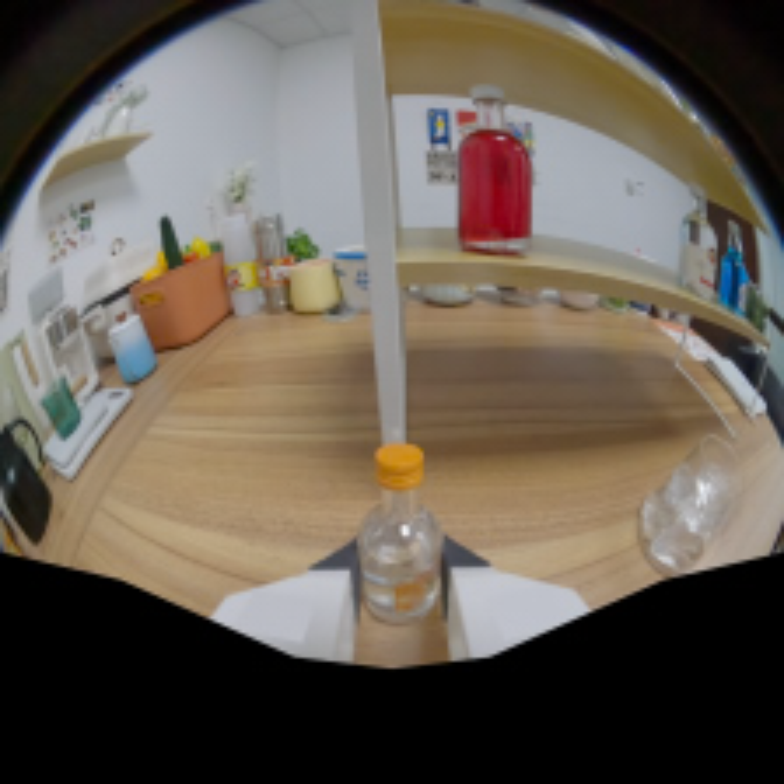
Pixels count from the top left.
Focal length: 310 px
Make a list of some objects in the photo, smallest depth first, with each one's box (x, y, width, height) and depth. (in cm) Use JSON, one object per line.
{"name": "red liquid glass bottle", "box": [458, 84, 74, 172], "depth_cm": 10.2}
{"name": "wooden shelf", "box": [396, 228, 374, 118], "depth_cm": 13.4}
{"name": "orange storage basket", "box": [130, 252, 101, 98], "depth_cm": 43.5}
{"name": "blue and white cup", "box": [332, 245, 39, 67], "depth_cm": 46.8}

